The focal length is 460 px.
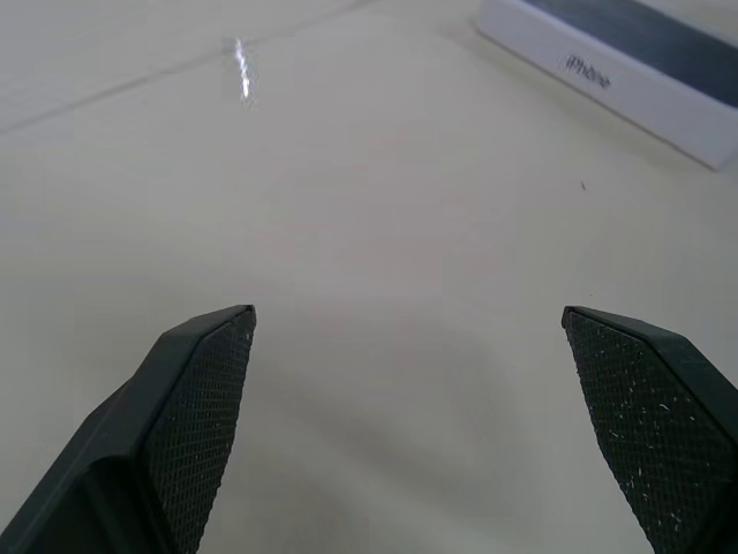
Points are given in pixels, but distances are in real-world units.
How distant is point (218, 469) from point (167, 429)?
0.067 ft

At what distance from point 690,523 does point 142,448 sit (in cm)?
7.4

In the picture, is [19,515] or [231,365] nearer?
[19,515]

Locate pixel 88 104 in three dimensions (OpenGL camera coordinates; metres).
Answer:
(-0.138, 0.086, -0.221)

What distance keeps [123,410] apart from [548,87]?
0.287 meters

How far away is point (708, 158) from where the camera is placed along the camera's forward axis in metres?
0.239

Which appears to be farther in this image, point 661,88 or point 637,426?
point 661,88

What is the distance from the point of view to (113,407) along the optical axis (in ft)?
0.202

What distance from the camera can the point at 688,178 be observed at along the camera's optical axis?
0.237m

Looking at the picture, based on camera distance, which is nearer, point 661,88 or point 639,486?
point 639,486

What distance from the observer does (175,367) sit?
67 millimetres

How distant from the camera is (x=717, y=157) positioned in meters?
0.236

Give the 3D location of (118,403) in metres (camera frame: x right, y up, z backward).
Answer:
(-0.035, -0.017, -0.062)

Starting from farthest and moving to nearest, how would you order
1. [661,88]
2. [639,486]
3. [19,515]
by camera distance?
1. [661,88]
2. [639,486]
3. [19,515]

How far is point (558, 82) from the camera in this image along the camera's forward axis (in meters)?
0.274

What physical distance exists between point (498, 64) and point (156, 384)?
0.284 meters

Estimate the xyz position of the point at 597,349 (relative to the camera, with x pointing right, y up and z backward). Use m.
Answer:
(0.045, -0.014, -0.089)

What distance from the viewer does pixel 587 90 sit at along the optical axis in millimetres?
264

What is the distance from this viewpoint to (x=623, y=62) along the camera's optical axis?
245 millimetres

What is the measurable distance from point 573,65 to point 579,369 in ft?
0.761

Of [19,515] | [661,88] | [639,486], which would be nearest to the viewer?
[19,515]

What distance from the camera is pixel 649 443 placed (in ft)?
0.235

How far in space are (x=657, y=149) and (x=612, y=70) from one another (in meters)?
0.051
